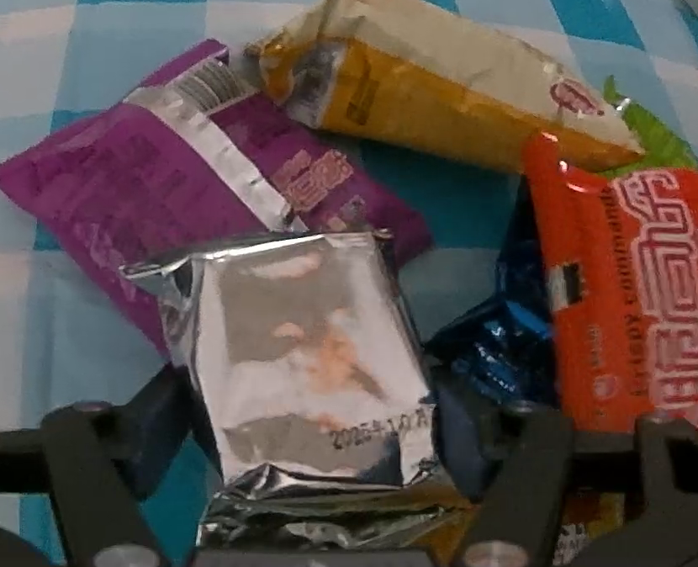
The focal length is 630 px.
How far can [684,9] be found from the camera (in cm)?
32.2

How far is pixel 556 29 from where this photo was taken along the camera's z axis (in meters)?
0.27

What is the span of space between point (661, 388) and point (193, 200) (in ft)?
0.41

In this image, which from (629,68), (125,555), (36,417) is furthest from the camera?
(629,68)

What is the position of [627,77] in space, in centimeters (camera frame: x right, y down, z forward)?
(13.6, -9.6, 27.0)

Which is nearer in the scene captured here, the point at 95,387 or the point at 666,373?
the point at 666,373

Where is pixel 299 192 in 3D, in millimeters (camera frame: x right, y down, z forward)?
(-14, -26, 174)

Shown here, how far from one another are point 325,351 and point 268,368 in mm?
12

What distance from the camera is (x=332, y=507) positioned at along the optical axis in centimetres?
11.6

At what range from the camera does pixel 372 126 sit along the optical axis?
0.621ft

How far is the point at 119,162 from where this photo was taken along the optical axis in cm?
16.7

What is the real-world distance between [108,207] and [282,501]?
9.7 cm

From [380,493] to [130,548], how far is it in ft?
0.20

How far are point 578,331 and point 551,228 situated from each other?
28mm

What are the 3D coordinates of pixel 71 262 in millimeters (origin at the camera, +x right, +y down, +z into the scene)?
(-86, -6, 181)

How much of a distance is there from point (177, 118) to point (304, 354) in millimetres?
87

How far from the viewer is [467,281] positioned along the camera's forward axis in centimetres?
20.5

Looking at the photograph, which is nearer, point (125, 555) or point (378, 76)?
point (125, 555)

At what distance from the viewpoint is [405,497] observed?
0.12 meters

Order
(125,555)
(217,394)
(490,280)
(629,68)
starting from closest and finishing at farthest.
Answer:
1. (125,555)
2. (217,394)
3. (490,280)
4. (629,68)

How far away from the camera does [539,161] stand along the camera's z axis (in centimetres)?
15.1

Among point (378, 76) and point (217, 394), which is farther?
point (378, 76)

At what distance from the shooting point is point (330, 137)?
0.21 metres
